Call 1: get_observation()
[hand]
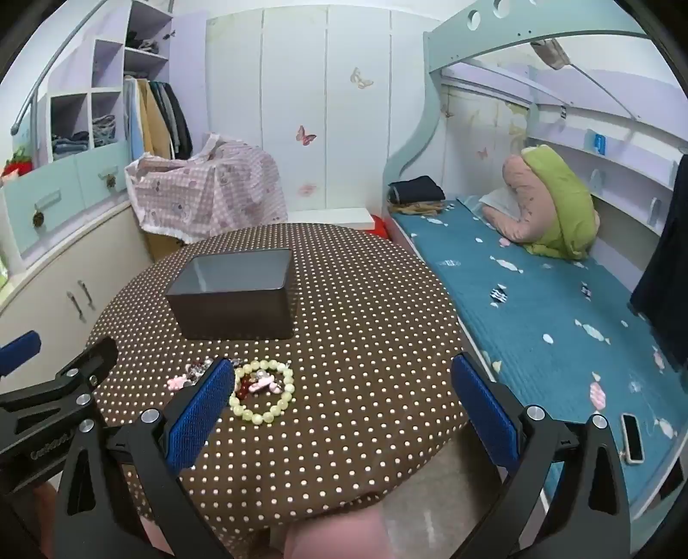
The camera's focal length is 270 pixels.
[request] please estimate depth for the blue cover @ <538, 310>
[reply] Approximately 2.4 feet
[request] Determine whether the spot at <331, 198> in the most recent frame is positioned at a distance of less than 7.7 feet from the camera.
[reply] Yep
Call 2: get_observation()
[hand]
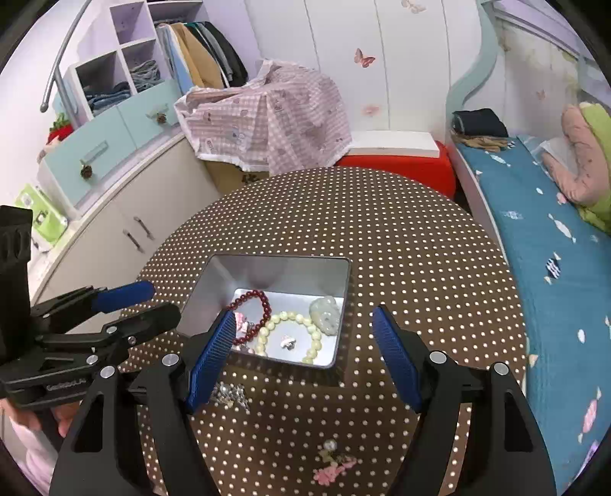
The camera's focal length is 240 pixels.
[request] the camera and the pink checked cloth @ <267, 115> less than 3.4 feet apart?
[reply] Yep
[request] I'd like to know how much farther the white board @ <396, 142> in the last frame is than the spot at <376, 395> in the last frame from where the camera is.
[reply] Approximately 3.3 feet
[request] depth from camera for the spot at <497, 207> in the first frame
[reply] Approximately 4.3 feet
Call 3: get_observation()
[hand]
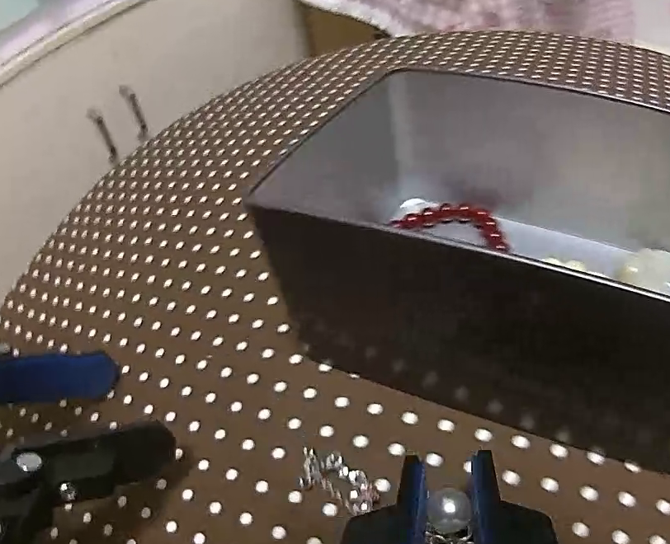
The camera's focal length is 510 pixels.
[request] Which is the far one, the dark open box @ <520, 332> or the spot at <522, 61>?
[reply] The spot at <522, 61>
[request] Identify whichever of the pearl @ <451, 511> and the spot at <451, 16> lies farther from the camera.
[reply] The spot at <451, 16>
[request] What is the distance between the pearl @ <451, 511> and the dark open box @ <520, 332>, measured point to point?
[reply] Approximately 0.2 feet
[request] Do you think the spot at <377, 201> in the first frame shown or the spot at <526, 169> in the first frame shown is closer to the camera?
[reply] The spot at <526, 169> in the first frame shown
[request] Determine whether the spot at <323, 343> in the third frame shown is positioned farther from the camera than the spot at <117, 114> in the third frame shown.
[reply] Nope
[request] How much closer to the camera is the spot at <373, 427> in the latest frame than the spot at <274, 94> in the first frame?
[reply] 3.7 feet
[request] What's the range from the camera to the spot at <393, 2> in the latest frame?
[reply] Approximately 2.8 feet
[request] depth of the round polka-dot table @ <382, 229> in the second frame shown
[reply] Approximately 1.0 feet
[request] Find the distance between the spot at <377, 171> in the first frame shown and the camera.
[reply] Approximately 5.3 feet
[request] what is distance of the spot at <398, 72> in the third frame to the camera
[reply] Approximately 0.6 feet
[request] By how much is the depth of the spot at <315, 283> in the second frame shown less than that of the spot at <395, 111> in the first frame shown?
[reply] 3.8 feet
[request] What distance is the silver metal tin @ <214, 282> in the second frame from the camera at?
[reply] Approximately 0.8 feet
